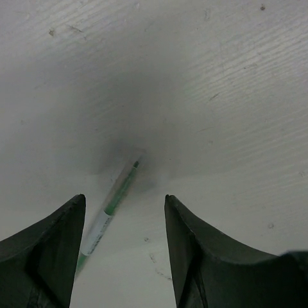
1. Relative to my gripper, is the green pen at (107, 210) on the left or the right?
left
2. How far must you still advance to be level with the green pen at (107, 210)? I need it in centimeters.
1.1 centimeters
